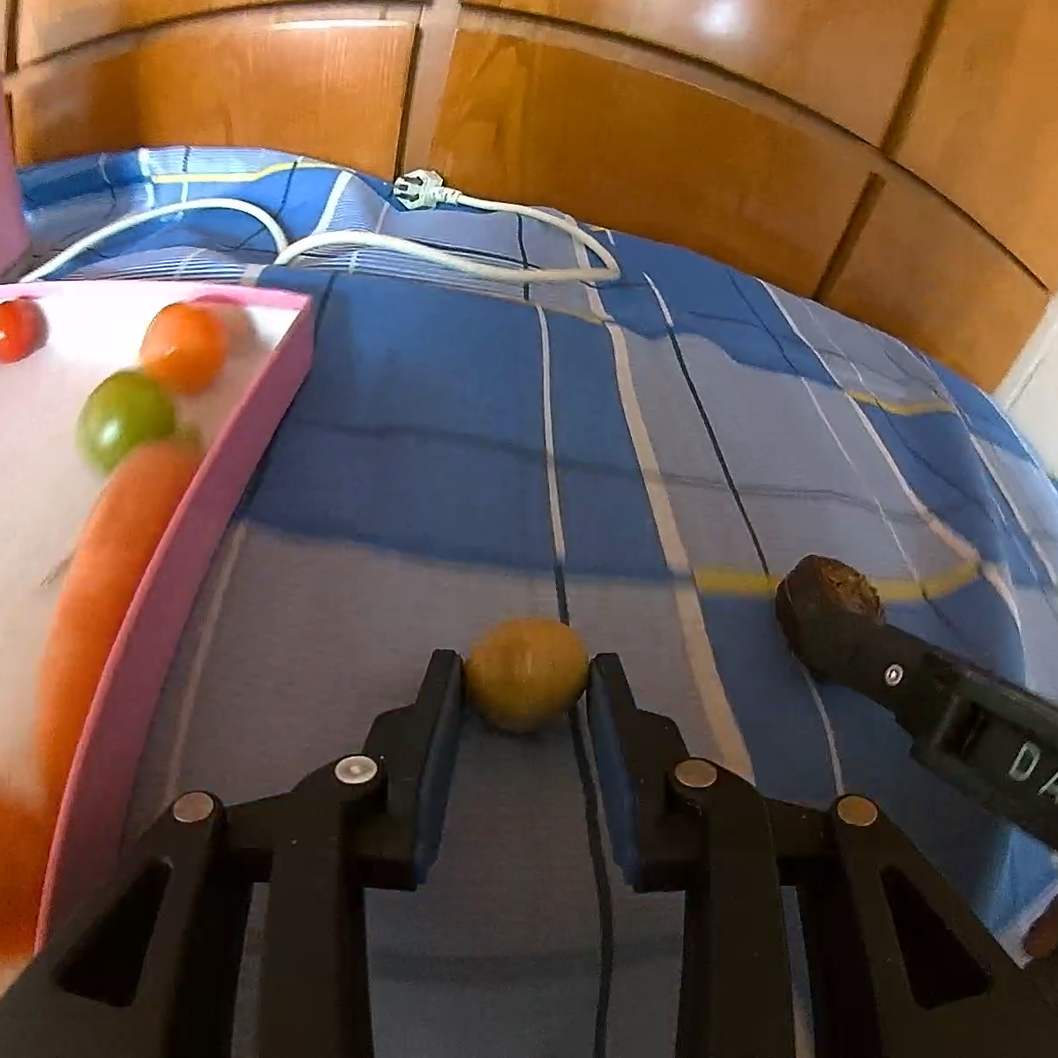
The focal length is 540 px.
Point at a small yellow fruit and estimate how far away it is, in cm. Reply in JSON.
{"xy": [524, 673], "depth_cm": 11.0}
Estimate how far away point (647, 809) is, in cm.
7.2
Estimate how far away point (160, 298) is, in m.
0.17
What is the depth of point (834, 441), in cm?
25.3
